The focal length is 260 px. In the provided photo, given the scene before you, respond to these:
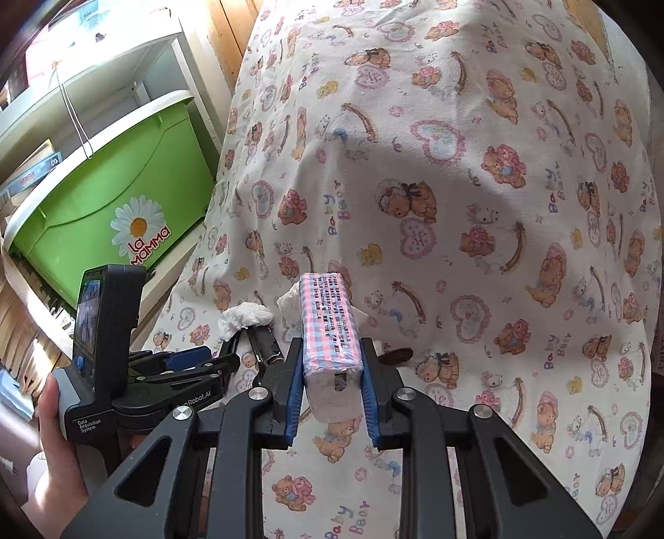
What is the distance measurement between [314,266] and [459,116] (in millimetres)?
166

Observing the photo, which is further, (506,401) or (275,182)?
(275,182)

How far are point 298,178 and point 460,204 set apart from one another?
11.9cm

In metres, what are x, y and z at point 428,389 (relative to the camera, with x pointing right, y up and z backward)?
(0.074, -0.084, -0.172)

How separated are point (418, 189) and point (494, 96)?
9.8cm

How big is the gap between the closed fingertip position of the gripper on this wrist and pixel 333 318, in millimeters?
19

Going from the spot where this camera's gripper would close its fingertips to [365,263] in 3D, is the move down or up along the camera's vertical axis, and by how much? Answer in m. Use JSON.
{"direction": "up", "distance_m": 0.048}

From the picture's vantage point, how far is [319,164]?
0.556 ft

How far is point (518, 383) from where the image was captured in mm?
143

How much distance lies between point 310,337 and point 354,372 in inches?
1.02

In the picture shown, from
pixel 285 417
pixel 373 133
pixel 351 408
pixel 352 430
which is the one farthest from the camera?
pixel 352 430

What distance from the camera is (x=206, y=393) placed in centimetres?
14.6

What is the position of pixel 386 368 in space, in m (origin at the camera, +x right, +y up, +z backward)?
(0.022, -0.035, -0.095)

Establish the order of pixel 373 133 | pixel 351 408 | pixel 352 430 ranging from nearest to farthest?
pixel 351 408, pixel 373 133, pixel 352 430

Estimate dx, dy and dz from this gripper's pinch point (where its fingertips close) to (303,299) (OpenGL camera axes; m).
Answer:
(-0.016, 0.025, -0.006)

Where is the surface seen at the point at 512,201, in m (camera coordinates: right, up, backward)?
(0.106, 0.046, -0.117)

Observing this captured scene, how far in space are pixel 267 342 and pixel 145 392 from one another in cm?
13.1

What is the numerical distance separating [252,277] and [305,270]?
3.26 inches

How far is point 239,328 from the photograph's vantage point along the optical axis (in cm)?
25.1

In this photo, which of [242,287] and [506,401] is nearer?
[506,401]

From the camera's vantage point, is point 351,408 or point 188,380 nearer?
point 351,408

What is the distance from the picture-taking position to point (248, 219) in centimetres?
25.3

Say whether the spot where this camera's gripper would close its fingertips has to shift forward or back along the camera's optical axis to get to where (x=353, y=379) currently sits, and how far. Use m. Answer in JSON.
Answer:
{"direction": "back", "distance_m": 0.029}

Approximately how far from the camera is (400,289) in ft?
0.583

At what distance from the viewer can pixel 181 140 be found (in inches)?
14.60

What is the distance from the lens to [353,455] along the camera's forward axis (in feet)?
0.503

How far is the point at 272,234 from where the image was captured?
0.227 m
